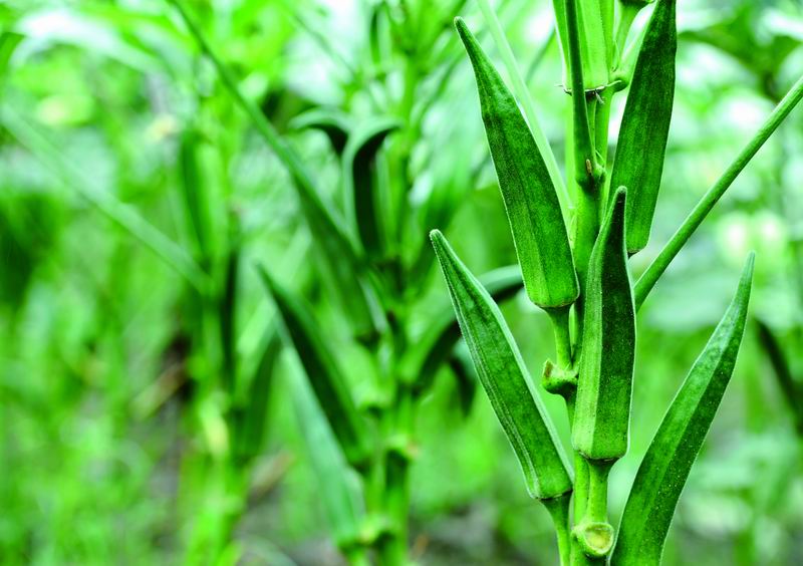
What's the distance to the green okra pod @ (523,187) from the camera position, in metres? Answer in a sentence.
In camera coordinates, the green okra pod @ (523,187) has a depth of 0.470 metres.
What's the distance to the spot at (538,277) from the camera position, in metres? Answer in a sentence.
In camera coordinates, the spot at (538,277) has a depth of 0.468 metres.
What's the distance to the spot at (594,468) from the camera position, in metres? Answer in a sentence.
In camera coordinates, the spot at (594,468) has a depth of 0.462 metres.
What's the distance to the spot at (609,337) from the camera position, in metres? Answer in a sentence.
In camera coordinates, the spot at (609,337) has a depth of 0.451 metres.
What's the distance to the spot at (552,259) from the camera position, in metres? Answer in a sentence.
In camera coordinates, the spot at (552,259) has a depth of 0.466 metres.
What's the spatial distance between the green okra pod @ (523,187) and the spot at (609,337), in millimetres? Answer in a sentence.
The direct distance between the green okra pod @ (523,187) and the spot at (609,337) works out to 72 millimetres.
